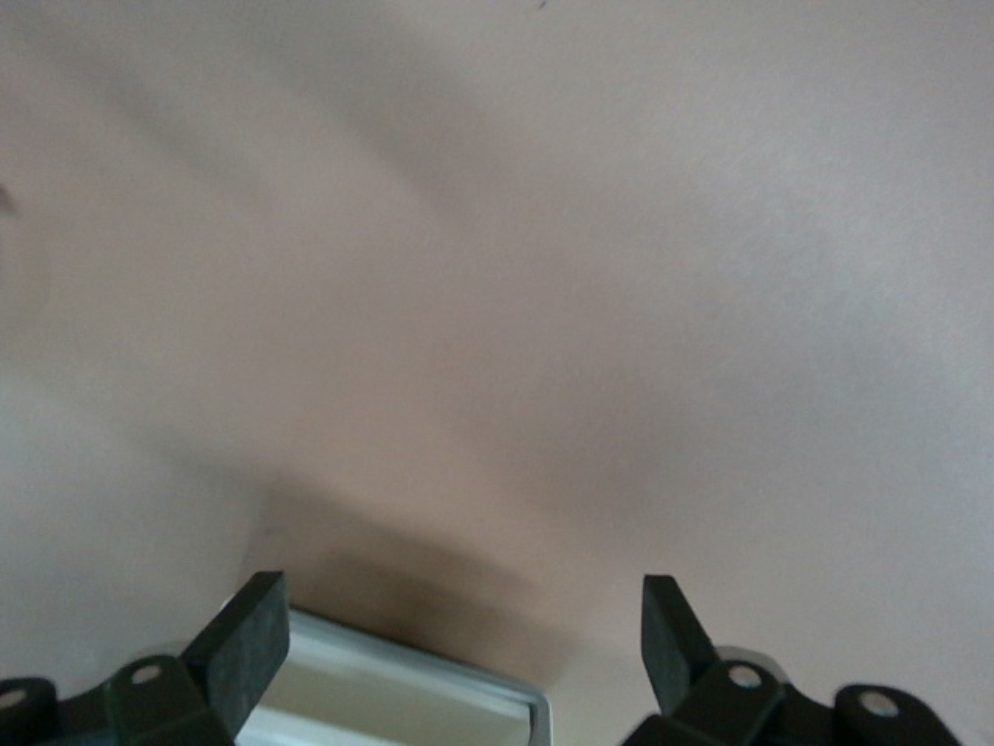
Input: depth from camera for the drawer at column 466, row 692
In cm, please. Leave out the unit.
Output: 49.9
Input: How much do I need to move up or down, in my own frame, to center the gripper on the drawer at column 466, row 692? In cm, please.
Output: 22.7 down
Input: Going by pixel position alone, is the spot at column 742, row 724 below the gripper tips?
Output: yes
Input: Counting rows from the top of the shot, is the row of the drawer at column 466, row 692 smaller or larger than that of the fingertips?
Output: larger
